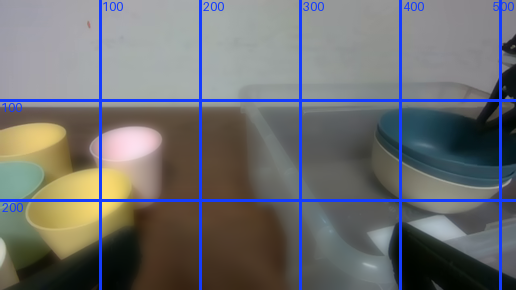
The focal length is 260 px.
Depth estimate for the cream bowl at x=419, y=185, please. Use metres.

0.317

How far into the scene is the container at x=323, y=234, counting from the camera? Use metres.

0.147

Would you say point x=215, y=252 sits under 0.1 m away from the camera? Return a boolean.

false

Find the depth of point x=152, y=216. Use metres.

0.319

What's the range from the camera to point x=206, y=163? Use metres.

0.420

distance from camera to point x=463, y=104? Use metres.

0.416

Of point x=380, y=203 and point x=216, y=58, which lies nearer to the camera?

point x=380, y=203

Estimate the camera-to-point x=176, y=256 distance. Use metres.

0.275

